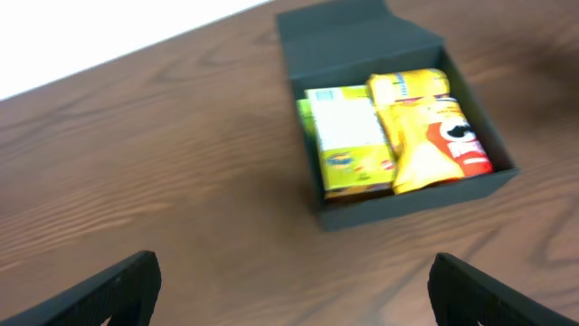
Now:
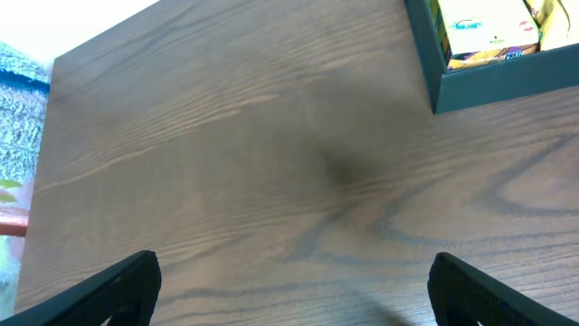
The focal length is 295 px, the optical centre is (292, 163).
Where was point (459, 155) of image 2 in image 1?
[344, 275]
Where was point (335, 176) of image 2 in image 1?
[228, 299]
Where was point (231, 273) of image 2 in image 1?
out of view
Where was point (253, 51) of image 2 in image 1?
[151, 151]
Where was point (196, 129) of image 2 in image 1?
[78, 239]
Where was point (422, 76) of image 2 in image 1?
[312, 191]
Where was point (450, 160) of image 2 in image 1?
[336, 280]
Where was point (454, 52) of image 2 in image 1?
[331, 188]
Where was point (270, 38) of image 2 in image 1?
[170, 139]
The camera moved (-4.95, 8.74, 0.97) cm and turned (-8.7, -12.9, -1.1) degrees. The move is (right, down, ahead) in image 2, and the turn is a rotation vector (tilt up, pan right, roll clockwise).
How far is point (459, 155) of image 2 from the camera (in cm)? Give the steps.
Same point in image 1: (344, 275)
Lens distortion: small
Without the rotation = (344, 275) rotated by (8.7, 12.9, 1.1) degrees = (411, 233)
Disparity in y = 233 - 155 = 78 px
Pixels from centre = 233 - 163 = 70 px
Depth = (focal length * move down - pixels from centre * move ahead) / disparity = (295 * 8.74 - 70 * 0.97) / 78 = (2578.3 - 67.9) / 78 = 2510.4 / 78 = 32.2 cm
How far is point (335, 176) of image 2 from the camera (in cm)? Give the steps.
Same point in image 1: (228, 299)
Lens distortion: small
Without the rotation = (228, 299) rotated by (8.7, 12.9, 1.1) degrees = (295, 245)
Disparity in y = 245 - 176 = 69 px
Pixels from centre = 245 - 163 = 82 px
Depth = (focal length * move down - pixels from centre * move ahead) / disparity = (295 * 8.74 - 82 * 0.97) / 69 = (2578.3 - 79.54) / 69 = 2498.76 / 69 = 36.2 cm
